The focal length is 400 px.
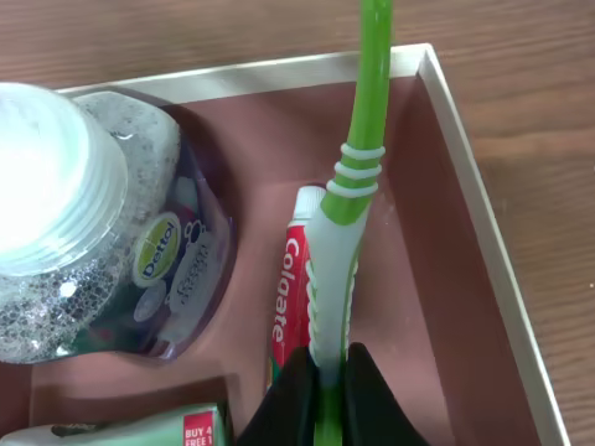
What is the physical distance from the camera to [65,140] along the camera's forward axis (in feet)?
0.29

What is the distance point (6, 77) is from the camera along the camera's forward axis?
257mm

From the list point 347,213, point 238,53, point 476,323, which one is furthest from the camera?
point 238,53

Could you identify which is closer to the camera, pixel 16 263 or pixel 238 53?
pixel 16 263

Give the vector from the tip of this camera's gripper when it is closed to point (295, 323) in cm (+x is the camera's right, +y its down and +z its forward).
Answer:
(-0.5, 1.0, 8.0)

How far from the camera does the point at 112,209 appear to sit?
10.0 centimetres

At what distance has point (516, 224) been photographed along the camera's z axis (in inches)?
8.16

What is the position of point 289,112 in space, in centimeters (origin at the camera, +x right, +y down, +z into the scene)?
(-0.3, -4.4, 16.0)

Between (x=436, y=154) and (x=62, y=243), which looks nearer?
(x=62, y=243)

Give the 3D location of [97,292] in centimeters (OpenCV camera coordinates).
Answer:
(-5.1, 1.8, 10.6)

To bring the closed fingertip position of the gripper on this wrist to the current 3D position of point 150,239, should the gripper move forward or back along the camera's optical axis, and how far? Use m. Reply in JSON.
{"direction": "forward", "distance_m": 0.021}

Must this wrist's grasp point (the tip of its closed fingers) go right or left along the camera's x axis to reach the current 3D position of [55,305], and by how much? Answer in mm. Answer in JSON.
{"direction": "left", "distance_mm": 64}

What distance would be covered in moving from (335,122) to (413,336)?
10.7cm

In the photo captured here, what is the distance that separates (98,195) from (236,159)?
0.10 metres

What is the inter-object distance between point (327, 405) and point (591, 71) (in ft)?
0.89

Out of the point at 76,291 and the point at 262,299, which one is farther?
the point at 262,299

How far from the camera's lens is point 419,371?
0.18 m

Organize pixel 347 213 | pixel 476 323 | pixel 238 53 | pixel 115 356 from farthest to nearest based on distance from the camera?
pixel 238 53 → pixel 115 356 → pixel 476 323 → pixel 347 213

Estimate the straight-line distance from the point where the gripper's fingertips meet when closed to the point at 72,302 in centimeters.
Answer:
6.3

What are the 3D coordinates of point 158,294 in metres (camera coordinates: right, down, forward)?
(-0.045, 0.023, 0.132)

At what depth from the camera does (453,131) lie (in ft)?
0.42

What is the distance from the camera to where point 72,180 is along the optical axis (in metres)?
0.09

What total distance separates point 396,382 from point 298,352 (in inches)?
4.56

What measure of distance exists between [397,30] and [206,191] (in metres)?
0.18

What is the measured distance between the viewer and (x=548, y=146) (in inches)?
8.74

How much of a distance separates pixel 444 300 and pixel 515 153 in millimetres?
114

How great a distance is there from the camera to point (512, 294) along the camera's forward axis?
0.11 m
